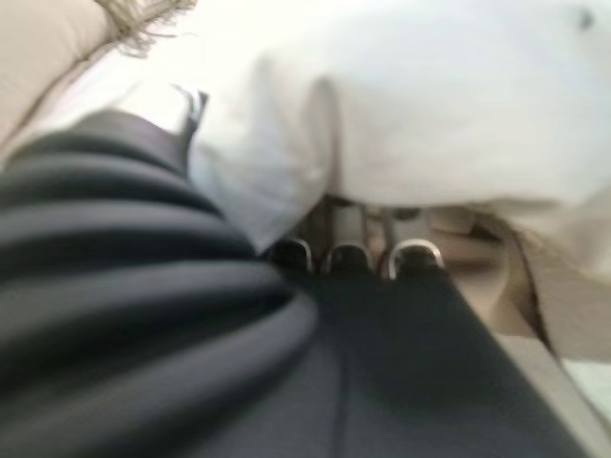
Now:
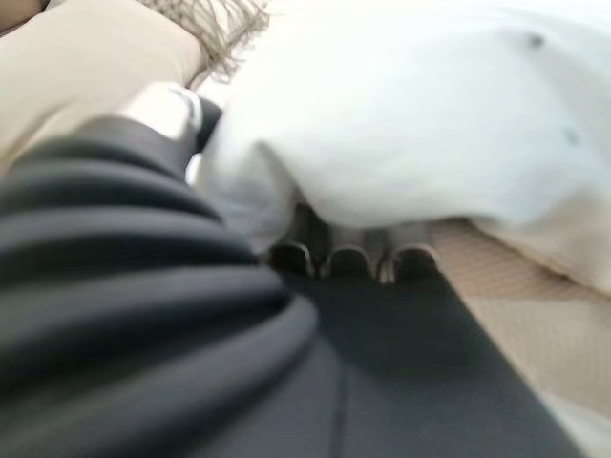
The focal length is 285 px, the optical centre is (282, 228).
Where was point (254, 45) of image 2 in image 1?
[176, 22]
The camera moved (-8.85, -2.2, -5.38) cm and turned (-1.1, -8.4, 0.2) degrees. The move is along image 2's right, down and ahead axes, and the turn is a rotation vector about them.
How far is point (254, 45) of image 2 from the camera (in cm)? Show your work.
In image 1: (176, 22)
Lens distortion: small
With the camera's turn undone = (176, 22) rotated by (1.1, 8.4, -0.2) degrees = (220, 23)
Shift in x = 220 - 254 = -34 px
Pixels from centre = 220 - 282 = -62 px
Depth = (focal length * move right - pixels from centre * move ahead) / shift = (285 * (-8.85) - (-62) * (-5.38)) / (-34) = (-2522.25 - 333.56) / (-34) = -2855.81 / (-34) = 84.0 cm
